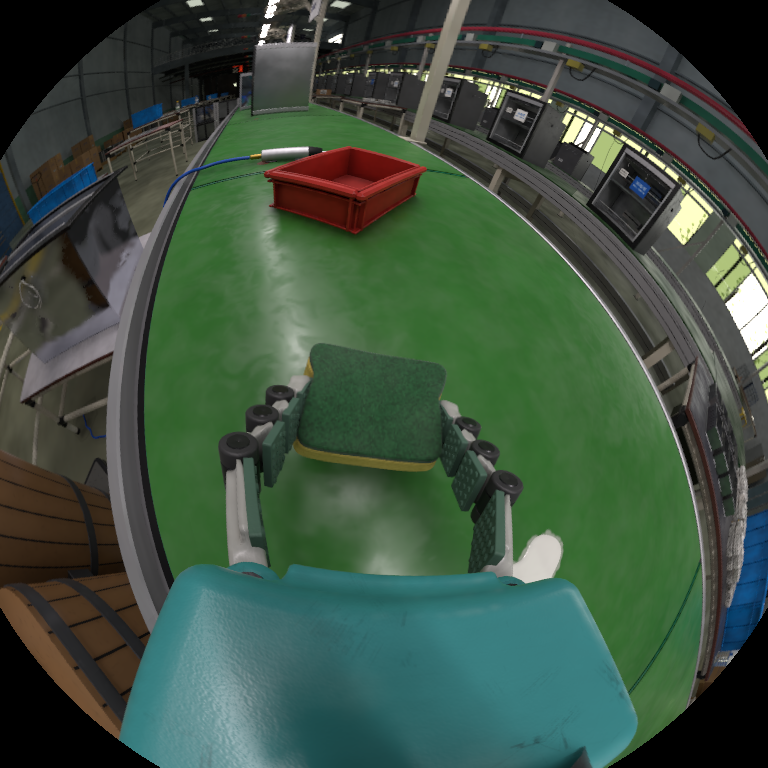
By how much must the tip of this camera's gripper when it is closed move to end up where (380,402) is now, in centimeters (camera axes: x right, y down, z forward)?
(0.4, -0.8, 0.4)

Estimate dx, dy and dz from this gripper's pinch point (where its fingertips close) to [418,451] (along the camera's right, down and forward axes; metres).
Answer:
(0.024, 0.017, -0.010)

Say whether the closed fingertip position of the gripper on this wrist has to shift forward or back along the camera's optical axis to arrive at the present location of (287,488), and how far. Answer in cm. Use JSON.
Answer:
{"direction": "forward", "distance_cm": 3.2}

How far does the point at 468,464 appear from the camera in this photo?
0.11m

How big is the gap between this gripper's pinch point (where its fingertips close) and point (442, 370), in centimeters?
5.4

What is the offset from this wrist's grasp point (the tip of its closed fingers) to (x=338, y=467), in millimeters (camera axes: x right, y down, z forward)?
(-29, 45, 47)

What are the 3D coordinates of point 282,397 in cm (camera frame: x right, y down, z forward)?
(-4.8, 0.6, 12.1)

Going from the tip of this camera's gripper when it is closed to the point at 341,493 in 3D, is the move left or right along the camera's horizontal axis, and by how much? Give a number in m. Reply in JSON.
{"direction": "left", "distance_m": 0.026}

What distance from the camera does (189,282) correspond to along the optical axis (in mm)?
250

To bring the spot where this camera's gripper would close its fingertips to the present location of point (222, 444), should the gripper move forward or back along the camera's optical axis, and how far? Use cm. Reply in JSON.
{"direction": "back", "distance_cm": 7.0}

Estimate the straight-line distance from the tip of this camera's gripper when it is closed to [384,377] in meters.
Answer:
0.03

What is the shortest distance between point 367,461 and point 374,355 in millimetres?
65

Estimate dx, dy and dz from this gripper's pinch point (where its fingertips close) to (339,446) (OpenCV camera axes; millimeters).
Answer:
(-17, 14, -15)

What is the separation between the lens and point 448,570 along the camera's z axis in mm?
171

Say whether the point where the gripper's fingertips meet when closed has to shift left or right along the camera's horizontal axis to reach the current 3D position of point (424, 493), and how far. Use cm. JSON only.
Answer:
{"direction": "right", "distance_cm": 3.8}

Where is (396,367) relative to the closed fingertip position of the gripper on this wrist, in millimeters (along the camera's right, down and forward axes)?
(14, -29, 18)

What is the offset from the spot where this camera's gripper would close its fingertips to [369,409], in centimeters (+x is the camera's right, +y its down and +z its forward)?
(-0.2, -0.4, 0.0)

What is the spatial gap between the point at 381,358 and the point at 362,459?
0.208 feet

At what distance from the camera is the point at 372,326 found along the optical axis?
263 mm

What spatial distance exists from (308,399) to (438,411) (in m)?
0.07
